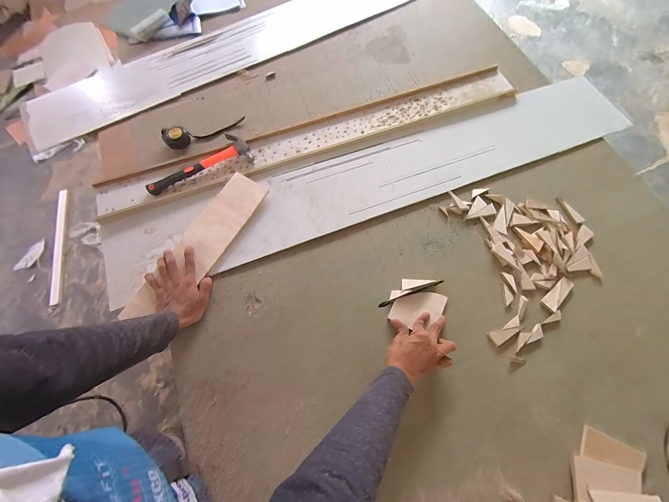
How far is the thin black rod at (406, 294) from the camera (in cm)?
63.5
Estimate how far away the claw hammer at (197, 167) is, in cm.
73.5
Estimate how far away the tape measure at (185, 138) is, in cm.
78.5
